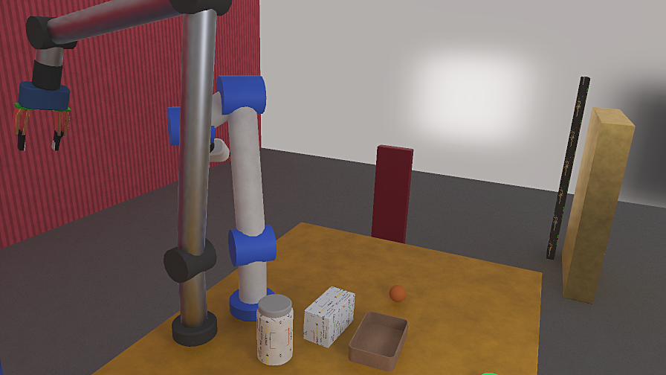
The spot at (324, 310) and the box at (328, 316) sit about 2.4 cm from each other.
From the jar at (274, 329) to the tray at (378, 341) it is 25.5 cm.
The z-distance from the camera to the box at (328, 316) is 101.4 cm.
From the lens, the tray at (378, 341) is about 105.4 cm away.
